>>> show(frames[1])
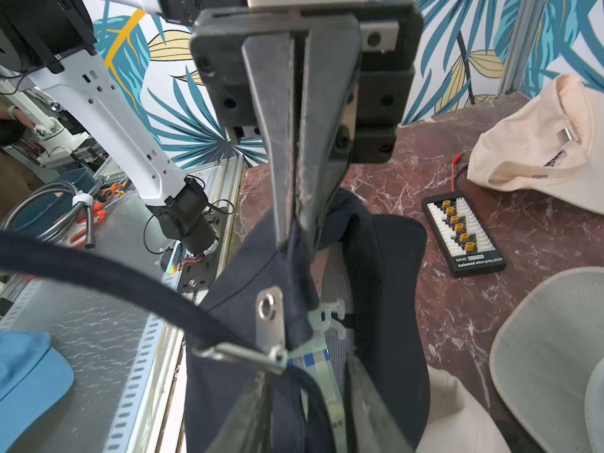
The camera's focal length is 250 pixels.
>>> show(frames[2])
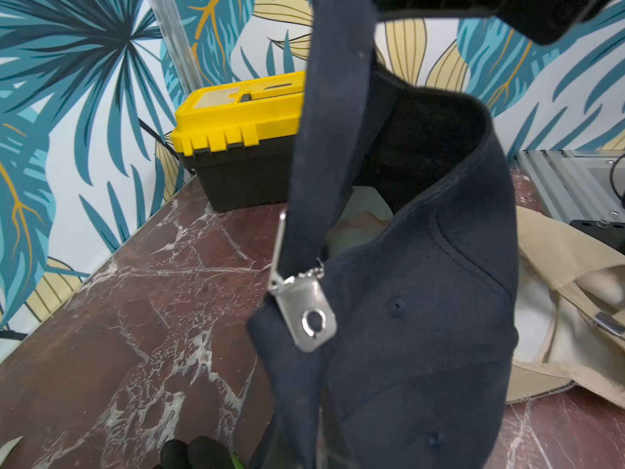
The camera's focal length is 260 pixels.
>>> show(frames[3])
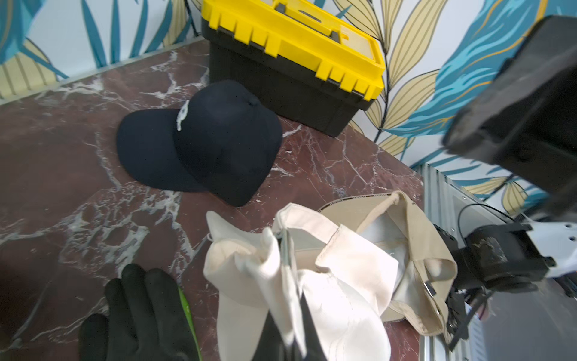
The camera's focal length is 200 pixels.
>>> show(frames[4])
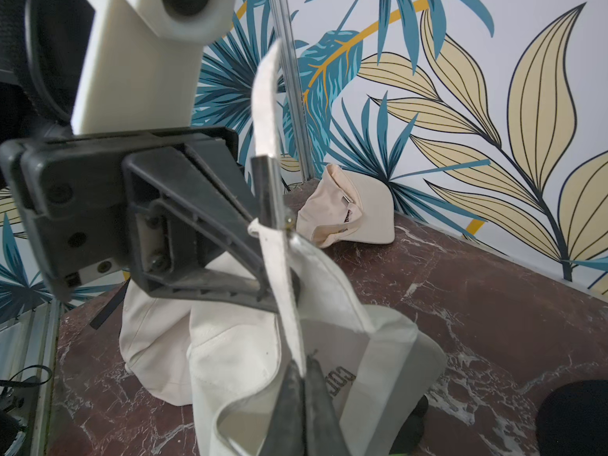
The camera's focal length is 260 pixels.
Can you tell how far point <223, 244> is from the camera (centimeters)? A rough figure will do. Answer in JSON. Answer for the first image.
{"result_cm": 53}
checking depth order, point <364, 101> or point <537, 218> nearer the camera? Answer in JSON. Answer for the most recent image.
{"result": "point <537, 218>"}
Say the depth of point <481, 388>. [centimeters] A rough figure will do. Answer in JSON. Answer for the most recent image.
{"result_cm": 33}
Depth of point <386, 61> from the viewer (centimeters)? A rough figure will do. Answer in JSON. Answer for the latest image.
{"result_cm": 52}
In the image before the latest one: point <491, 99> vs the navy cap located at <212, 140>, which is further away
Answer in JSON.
{"result": "navy cap located at <212, 140>"}
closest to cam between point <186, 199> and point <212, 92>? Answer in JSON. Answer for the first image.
{"result": "point <212, 92>"}
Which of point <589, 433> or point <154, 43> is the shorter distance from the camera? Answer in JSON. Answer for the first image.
{"result": "point <589, 433>"}
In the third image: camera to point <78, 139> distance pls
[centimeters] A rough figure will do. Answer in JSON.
{"result_cm": 30}
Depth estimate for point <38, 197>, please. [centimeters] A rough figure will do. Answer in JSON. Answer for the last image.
{"result_cm": 9}
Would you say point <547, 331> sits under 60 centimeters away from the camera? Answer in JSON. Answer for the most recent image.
{"result": true}
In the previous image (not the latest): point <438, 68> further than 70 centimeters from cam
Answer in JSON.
{"result": false}
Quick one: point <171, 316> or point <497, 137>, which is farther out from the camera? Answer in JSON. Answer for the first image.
{"result": "point <497, 137>"}
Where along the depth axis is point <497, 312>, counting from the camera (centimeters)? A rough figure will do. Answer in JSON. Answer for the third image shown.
{"result_cm": 41}
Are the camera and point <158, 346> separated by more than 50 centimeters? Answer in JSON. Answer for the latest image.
{"result": false}
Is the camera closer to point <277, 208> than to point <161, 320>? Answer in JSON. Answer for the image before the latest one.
{"result": false}
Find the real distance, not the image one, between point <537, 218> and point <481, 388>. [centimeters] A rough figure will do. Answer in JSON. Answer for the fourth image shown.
{"result_cm": 28}
